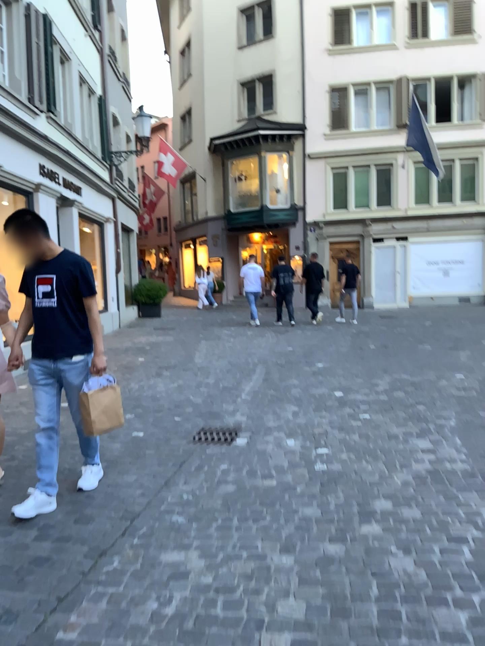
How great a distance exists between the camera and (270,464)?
3717 millimetres

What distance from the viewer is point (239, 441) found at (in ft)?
14.1

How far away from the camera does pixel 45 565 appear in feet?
8.14

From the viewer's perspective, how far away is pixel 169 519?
9.62 ft

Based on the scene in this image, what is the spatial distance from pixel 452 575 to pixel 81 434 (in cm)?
207

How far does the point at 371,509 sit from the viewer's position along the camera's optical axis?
2.91 metres

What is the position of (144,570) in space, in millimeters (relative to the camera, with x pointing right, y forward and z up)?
(-437, 2426, -1142)

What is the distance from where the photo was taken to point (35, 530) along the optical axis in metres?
2.81

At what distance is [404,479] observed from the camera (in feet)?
10.8

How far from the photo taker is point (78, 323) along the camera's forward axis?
3158 millimetres

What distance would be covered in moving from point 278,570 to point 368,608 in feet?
1.48

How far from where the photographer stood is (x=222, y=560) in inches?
97.4

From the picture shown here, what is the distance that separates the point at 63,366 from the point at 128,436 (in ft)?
4.80

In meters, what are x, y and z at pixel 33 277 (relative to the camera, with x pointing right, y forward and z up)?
(-1.22, 3.17, 0.22)

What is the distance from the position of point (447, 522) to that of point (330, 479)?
0.80m

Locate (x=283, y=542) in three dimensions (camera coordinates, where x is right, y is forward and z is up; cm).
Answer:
(20, 261, -109)
